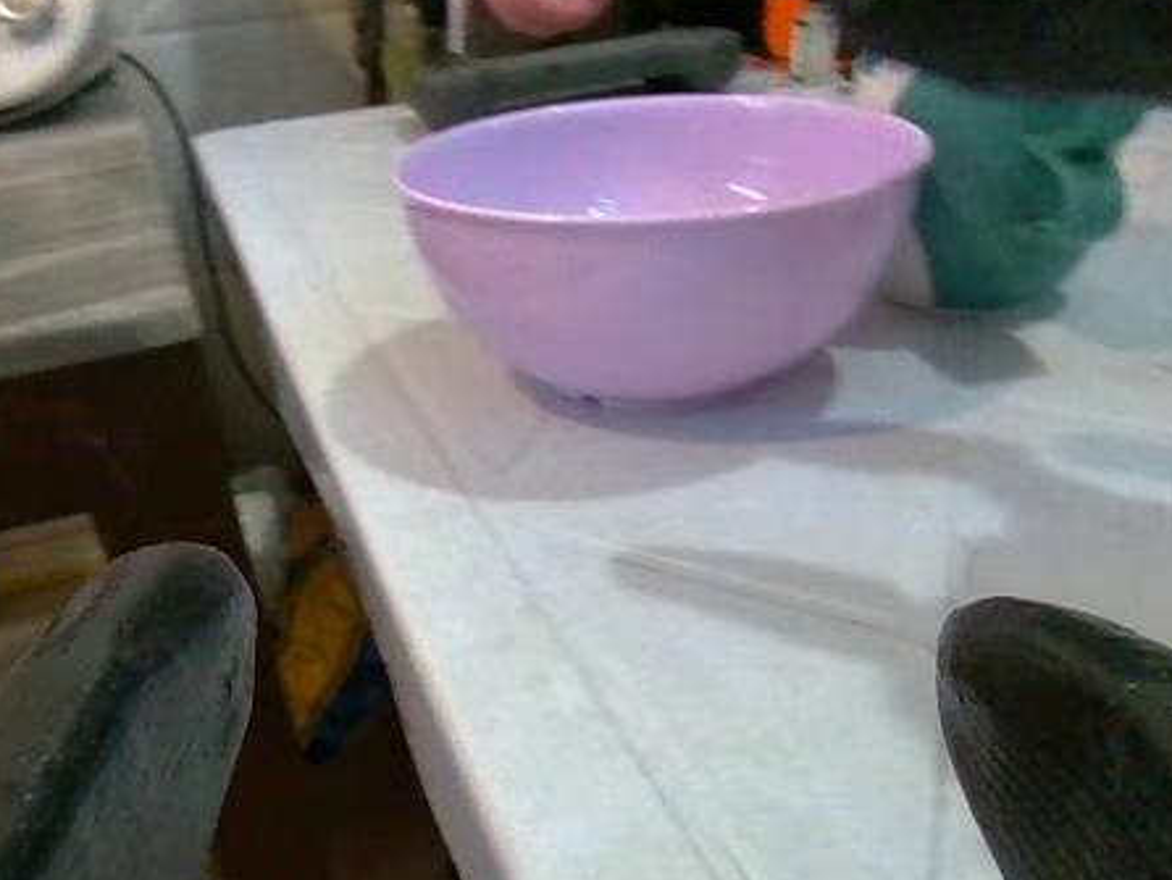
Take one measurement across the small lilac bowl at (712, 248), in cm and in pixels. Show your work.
Actual size ≈ 11.5 cm
Edges: (421, 248), (892, 248)
Size in the image = 892 - 421 = 471 px
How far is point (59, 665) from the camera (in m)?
0.073
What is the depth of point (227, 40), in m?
0.962
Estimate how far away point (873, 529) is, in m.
0.233
